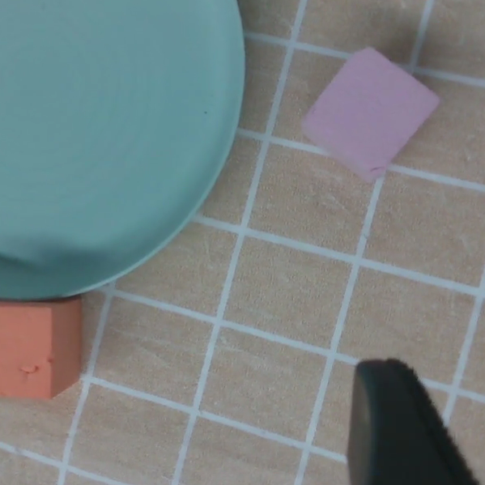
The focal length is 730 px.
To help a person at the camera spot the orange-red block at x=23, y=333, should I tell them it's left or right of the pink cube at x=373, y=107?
left
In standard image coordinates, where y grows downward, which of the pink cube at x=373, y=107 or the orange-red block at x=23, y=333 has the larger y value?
the orange-red block
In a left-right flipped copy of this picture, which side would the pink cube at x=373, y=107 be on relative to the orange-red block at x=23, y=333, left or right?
left
